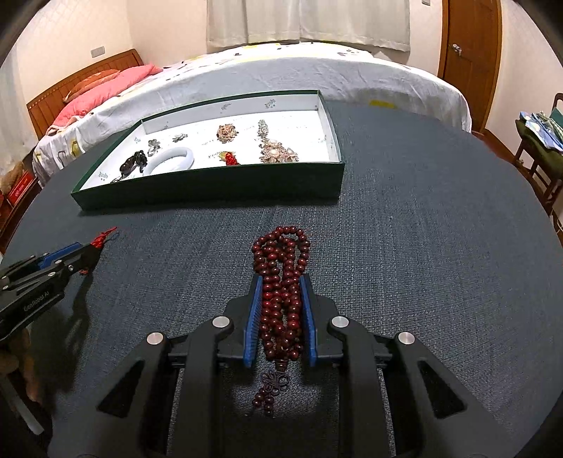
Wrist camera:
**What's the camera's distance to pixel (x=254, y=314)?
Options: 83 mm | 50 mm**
83 mm

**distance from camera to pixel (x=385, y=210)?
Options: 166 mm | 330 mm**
166 mm

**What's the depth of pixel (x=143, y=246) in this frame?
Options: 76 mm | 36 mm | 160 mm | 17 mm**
160 mm

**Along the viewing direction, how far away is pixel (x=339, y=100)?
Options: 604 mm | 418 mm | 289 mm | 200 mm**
418 mm

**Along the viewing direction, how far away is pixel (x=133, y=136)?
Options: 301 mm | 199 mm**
301 mm

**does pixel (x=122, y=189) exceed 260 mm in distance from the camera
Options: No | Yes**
No

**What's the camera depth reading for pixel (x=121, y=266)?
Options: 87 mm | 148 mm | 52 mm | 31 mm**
148 mm

